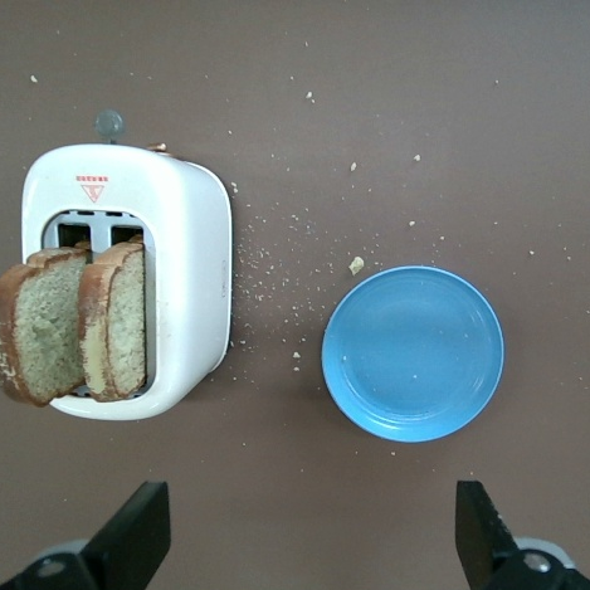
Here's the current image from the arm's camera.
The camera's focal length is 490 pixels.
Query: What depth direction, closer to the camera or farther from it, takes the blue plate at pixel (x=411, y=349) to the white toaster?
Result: closer
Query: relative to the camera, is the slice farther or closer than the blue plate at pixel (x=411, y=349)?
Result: closer
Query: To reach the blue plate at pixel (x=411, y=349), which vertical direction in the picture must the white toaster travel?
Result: down
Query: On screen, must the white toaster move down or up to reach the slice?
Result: down
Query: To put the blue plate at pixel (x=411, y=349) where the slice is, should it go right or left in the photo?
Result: left
